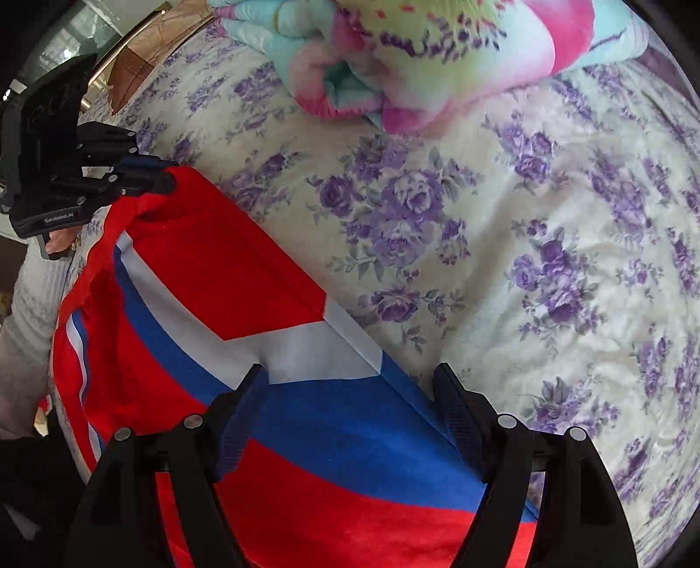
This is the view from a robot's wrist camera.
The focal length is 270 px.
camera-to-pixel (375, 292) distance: 0.122 m
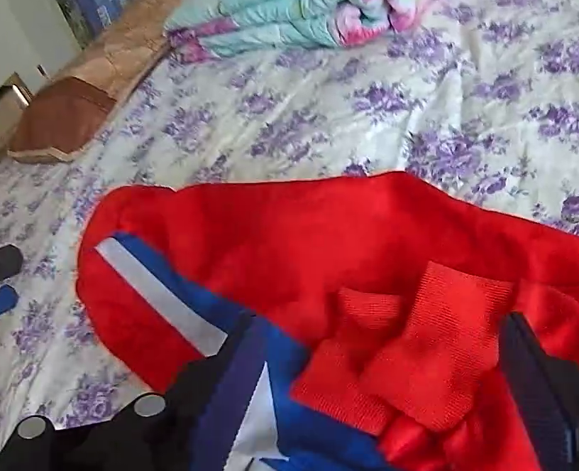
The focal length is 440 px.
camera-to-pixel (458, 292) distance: 0.200 m
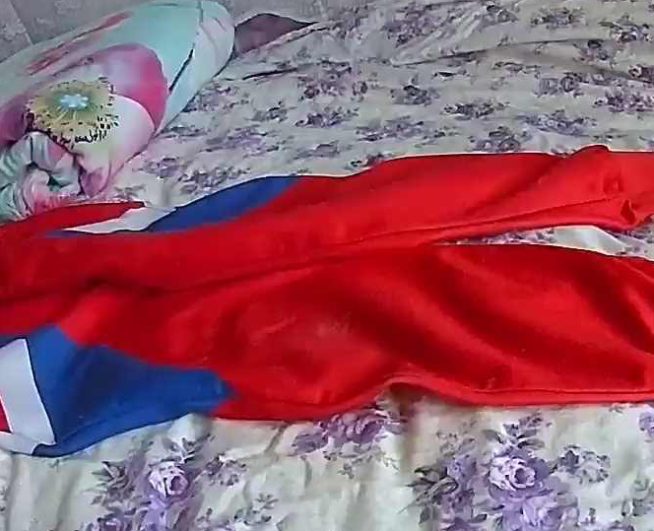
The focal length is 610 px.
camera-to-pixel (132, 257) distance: 0.393 m
